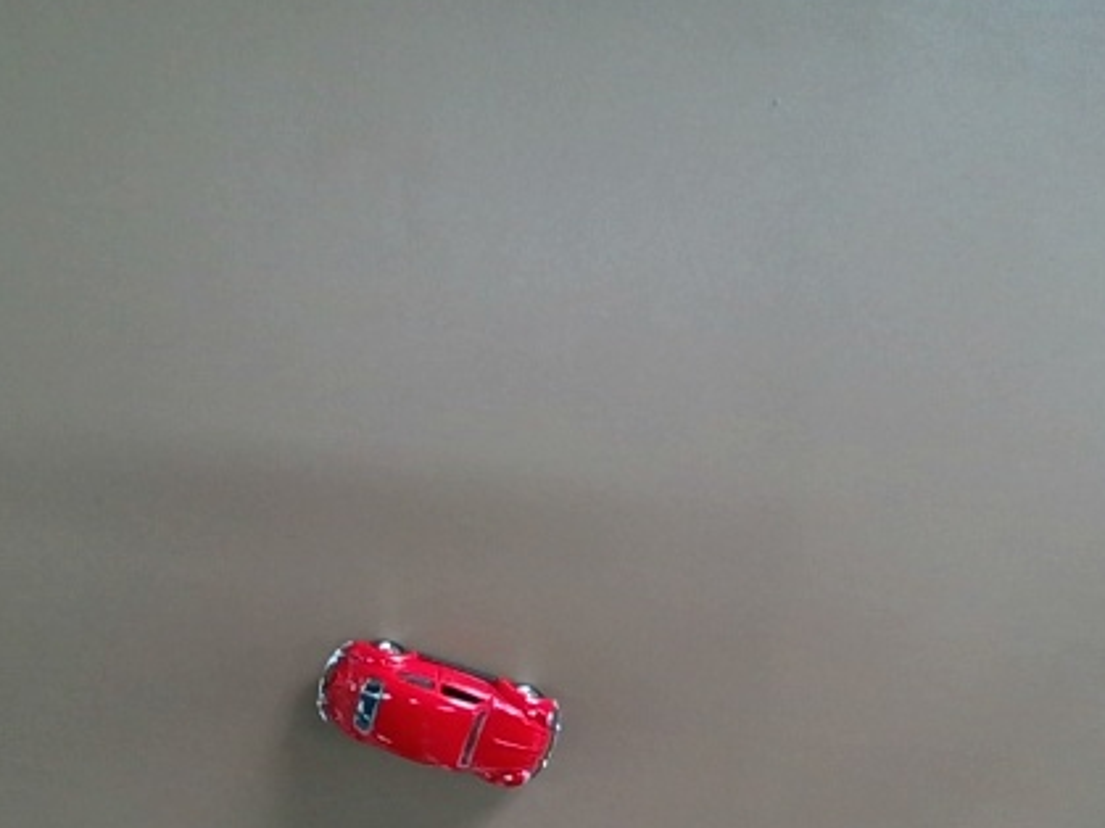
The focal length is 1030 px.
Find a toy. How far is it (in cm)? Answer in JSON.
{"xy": [436, 713], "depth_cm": 45.4}
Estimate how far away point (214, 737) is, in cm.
48.9
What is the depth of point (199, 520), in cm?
46.5
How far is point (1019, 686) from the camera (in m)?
0.499
